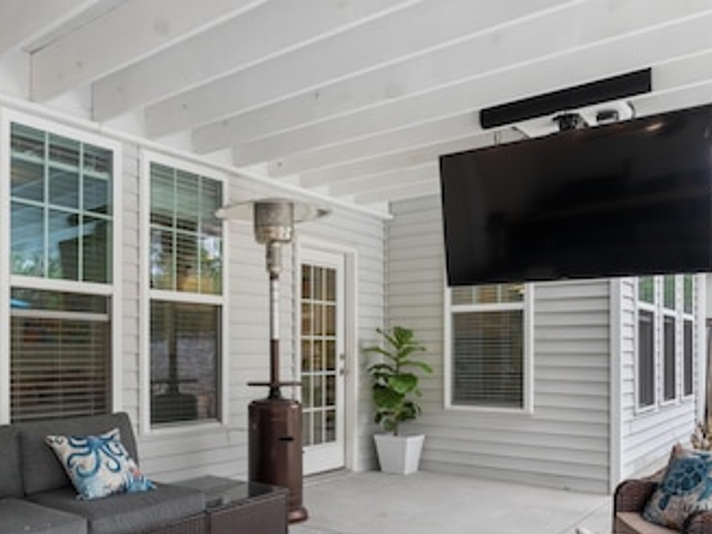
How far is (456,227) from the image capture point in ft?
15.1

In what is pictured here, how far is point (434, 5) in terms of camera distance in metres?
3.47

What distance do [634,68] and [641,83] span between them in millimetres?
123

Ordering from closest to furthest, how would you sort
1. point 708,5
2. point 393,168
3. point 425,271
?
point 708,5, point 393,168, point 425,271

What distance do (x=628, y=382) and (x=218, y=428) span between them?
3.56 m

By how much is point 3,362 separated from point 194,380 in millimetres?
1530

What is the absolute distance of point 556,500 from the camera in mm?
5433

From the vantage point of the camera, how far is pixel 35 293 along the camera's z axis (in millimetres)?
3796

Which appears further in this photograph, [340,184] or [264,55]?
[340,184]

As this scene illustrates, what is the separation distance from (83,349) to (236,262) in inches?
60.1

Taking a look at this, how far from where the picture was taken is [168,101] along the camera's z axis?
4.48 m

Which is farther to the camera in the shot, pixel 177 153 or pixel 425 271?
pixel 425 271

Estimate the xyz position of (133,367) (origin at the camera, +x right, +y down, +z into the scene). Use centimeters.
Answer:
(-150, 67, 429)

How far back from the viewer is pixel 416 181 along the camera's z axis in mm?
6196

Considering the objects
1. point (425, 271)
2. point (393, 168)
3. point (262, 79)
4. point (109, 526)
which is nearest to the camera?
point (109, 526)

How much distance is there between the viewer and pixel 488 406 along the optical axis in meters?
6.41

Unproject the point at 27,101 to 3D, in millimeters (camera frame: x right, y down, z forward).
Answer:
(-1931, -968, 3815)

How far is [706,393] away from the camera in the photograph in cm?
792

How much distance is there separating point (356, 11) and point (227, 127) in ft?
6.24

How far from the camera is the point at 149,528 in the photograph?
2.99 m

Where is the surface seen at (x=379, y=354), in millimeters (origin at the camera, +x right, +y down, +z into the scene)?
(221, 890, 6732)

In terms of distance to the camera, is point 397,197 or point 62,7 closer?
point 62,7

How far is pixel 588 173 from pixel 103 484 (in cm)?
319
